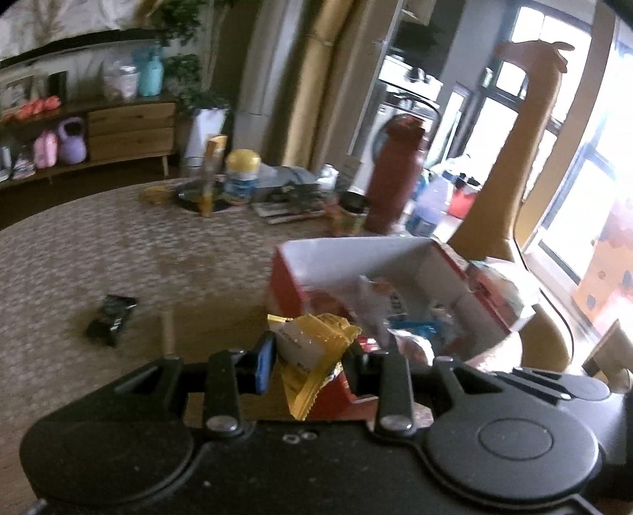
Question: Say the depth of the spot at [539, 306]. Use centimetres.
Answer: 70 cm

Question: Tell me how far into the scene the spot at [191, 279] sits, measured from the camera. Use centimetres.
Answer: 41 cm

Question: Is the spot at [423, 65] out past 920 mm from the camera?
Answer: yep

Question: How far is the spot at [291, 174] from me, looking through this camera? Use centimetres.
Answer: 65 cm

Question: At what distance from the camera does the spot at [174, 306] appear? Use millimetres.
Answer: 368 mm

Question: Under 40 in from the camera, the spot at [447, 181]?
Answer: yep

